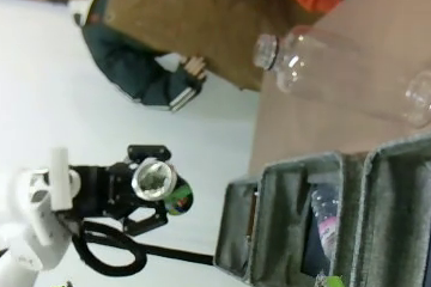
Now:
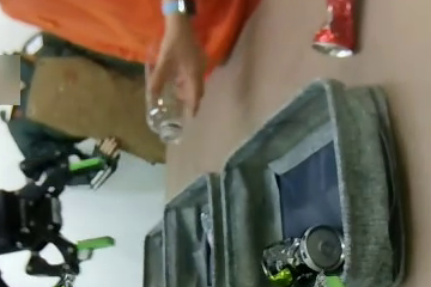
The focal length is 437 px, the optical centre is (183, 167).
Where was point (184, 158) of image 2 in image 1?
[287, 100]
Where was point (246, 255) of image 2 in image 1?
[378, 282]
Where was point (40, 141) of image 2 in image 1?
[117, 51]
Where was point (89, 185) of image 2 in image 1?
[167, 107]
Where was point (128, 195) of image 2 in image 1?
[210, 121]
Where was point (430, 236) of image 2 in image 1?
out of view
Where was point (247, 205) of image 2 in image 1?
[390, 213]
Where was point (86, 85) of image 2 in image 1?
out of view
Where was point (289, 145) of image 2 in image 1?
out of view
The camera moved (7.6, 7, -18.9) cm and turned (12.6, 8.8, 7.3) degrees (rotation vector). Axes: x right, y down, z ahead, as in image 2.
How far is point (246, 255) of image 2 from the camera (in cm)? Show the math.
In image 1: (378, 282)
Lens distortion: too large to triangulate
Depth ≈ 62.2 cm
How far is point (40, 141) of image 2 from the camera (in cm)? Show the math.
In image 1: (117, 51)
Lens distortion: too large to triangulate
Depth ≈ 157.9 cm
